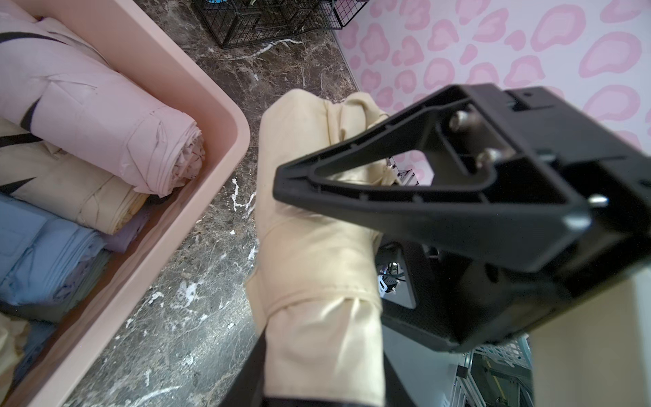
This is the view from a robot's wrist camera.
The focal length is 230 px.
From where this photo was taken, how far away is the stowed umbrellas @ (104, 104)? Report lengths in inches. 5.9 inches
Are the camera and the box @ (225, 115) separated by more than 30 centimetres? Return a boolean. false
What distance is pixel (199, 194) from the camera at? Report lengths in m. 0.171 metres
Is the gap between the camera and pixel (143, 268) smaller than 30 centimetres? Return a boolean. true
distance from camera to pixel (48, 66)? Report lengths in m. 0.139 metres
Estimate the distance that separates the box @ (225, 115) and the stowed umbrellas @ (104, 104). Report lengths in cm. 8.0 centimetres
